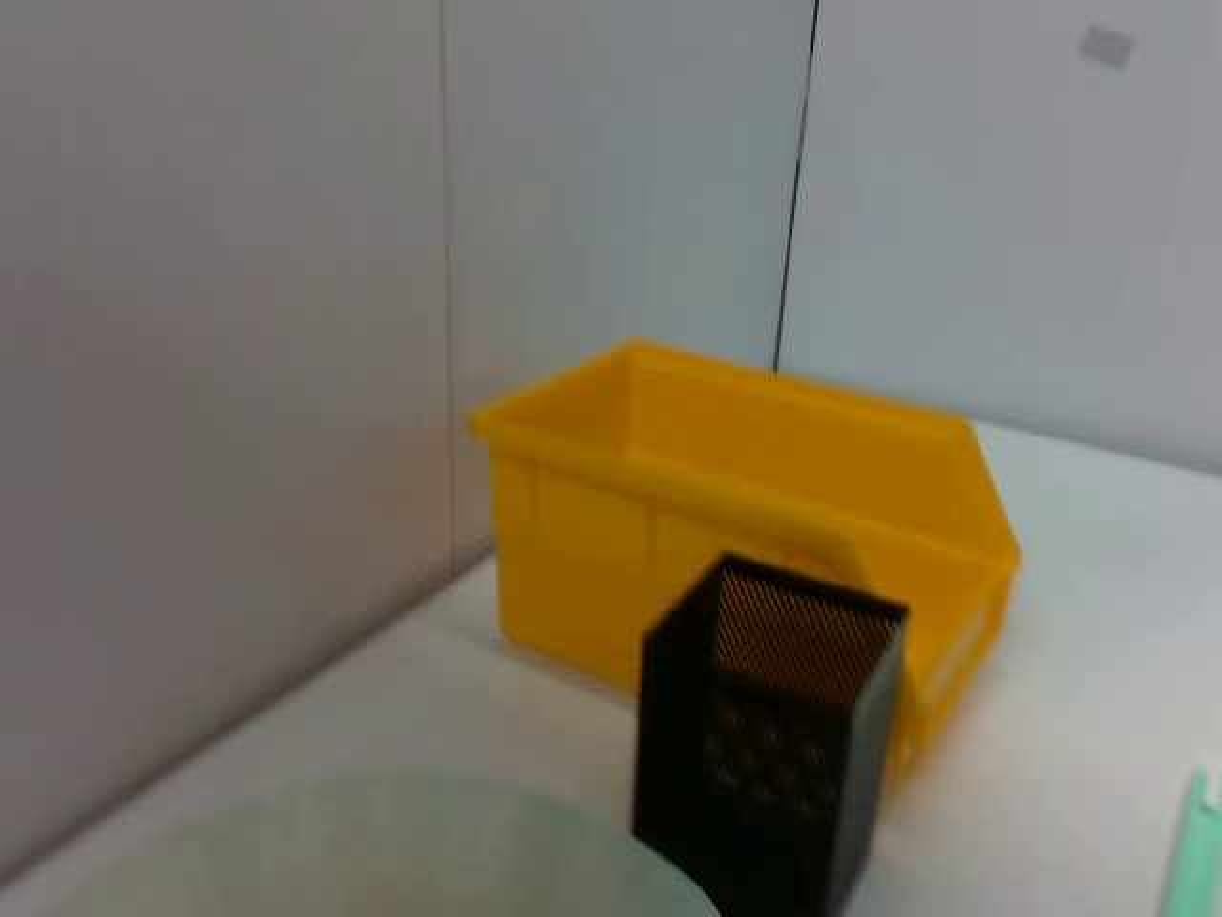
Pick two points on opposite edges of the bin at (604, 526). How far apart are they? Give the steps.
Physical size ≈ 23.7 cm
Edge pixels: (491, 473), (1002, 610)
Apparent size = √((1002 - 491)² + (610 - 473)²) = 529 px
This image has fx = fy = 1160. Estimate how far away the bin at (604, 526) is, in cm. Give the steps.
Distance from the camera = focal length × physical size / apparent size = 1160 × 23.7 / 529 = 52.0 cm
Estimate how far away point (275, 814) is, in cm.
37.7
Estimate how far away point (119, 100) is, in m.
0.395
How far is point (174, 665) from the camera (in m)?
0.480
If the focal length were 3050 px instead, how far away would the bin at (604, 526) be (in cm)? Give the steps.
Distance from the camera = focal length × physical size / apparent size = 3050 × 23.7 / 529 = 136.6 cm
